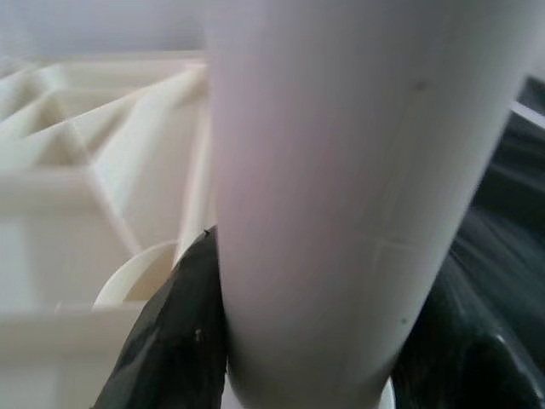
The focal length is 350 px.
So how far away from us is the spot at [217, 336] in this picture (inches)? 2.4
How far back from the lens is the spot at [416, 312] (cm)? 5.8
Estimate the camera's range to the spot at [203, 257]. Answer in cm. 6.7
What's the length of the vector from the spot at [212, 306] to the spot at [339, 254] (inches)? 1.0
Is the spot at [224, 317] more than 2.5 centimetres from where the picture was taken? Yes
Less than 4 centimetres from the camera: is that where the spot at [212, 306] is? No
